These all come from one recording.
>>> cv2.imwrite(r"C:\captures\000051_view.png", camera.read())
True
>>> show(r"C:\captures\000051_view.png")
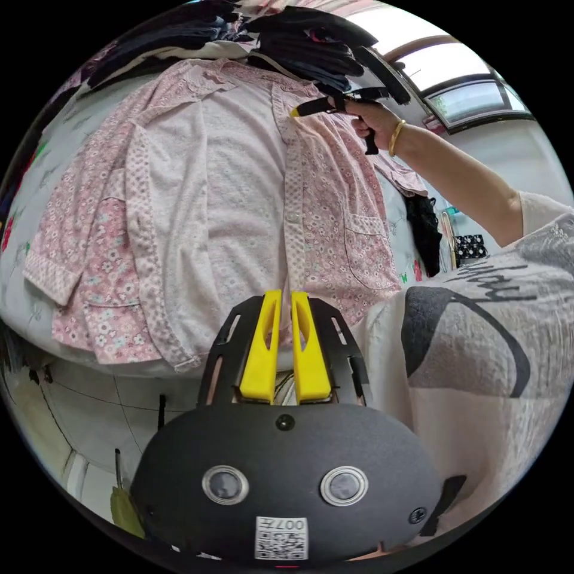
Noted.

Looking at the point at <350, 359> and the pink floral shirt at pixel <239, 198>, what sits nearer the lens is the point at <350, 359>.
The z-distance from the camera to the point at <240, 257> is 171mm.
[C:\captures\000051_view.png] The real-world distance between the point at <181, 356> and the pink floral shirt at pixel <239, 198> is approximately 180mm.
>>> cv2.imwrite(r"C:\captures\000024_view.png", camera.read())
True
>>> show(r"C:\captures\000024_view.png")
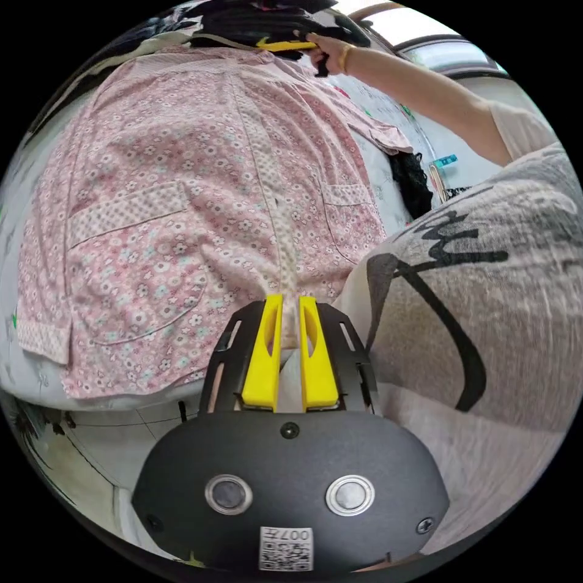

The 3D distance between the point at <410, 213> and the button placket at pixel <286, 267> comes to 430mm.
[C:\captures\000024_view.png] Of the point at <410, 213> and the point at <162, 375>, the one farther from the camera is the point at <410, 213>.
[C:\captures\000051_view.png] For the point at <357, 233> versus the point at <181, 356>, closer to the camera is the point at <181, 356>.
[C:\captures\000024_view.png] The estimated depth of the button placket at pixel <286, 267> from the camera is 188mm.
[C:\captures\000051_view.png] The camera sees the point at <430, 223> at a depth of 355mm.
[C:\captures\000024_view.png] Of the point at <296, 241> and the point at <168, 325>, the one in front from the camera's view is the point at <168, 325>.
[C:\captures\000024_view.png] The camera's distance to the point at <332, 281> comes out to 224mm.
